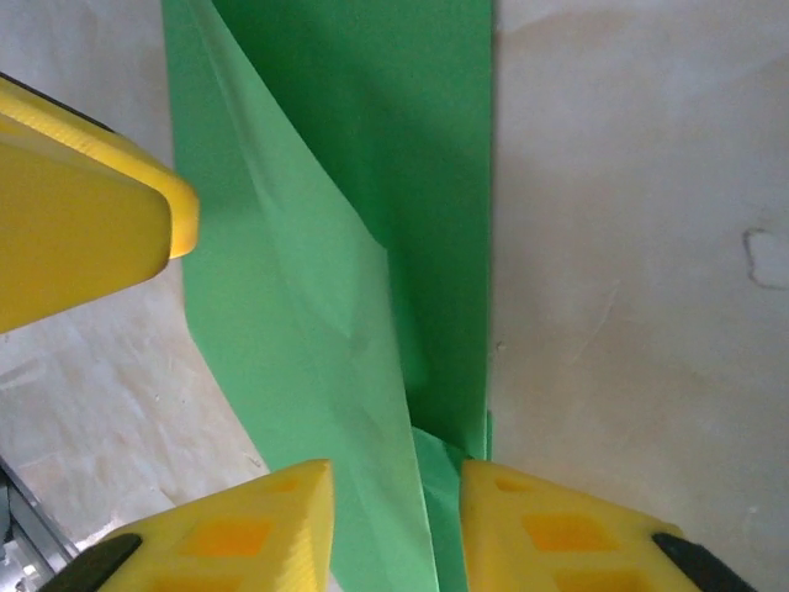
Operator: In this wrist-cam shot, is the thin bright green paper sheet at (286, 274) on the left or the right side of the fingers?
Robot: Left.
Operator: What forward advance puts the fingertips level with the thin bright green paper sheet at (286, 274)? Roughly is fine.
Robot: 4cm.
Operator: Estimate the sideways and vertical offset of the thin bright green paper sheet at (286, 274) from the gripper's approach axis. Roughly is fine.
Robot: 3cm left and 3cm up.
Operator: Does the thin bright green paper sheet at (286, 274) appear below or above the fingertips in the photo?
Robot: Above.
